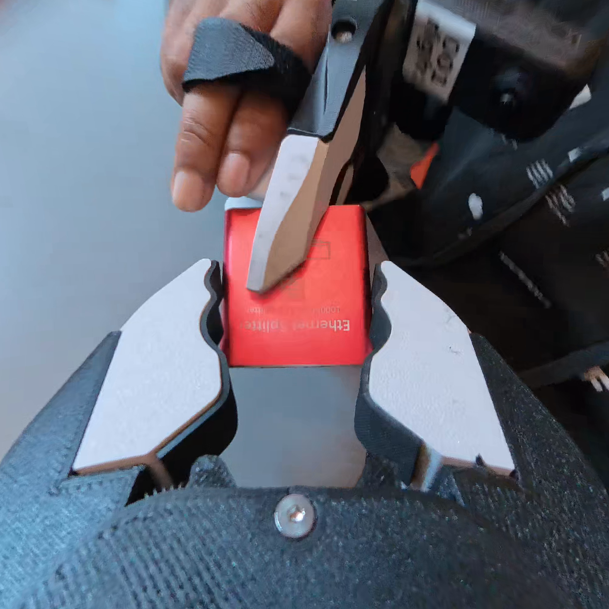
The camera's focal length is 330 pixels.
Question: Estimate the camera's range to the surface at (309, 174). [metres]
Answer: 0.110 m from the camera.

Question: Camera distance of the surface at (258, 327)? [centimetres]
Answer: 12.3 cm, roughly.

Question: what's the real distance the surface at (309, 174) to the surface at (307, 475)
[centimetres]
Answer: Roughly 16.2 cm in a straight line.

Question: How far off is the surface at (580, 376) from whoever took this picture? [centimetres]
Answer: I'd estimate 21.9 cm.

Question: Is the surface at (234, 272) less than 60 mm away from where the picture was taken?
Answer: no

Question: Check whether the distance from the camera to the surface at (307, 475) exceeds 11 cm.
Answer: yes

